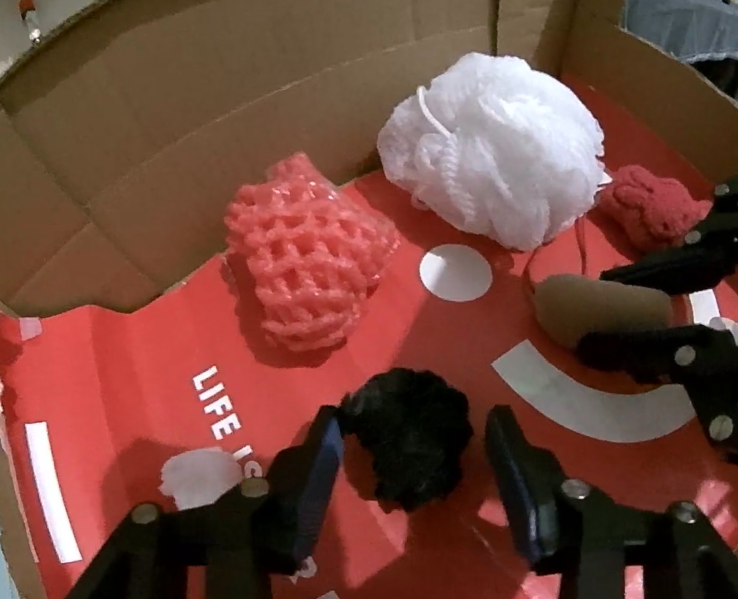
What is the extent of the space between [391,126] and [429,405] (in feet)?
0.391

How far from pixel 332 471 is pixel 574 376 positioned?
97 mm

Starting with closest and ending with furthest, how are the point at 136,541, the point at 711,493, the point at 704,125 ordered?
the point at 136,541, the point at 711,493, the point at 704,125

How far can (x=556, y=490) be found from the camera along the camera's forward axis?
0.071 metres

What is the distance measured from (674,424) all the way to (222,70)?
22.5 centimetres

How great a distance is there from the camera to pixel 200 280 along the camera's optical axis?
0.182 metres

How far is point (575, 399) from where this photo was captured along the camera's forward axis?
0.421 feet

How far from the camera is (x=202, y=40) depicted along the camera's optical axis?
4.17 inches

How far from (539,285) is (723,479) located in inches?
4.77

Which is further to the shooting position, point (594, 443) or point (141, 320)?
point (141, 320)

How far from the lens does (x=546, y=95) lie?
4.91 inches

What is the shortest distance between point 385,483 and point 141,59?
0.163 metres

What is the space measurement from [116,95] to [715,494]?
0.910 ft

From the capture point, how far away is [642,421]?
119 millimetres

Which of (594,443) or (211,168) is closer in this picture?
(594,443)

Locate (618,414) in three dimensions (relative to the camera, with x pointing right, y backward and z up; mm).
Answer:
(95, -122, -44)

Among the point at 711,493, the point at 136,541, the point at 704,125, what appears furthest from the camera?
the point at 704,125

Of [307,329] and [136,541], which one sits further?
[307,329]

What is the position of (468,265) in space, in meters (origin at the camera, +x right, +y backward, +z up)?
(0.043, -0.165, 0.015)

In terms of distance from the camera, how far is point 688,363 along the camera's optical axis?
82mm

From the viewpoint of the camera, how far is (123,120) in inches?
4.38

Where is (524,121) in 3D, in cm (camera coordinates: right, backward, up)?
(5.5, -12.2, 6.6)

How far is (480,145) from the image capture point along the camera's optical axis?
0.434ft
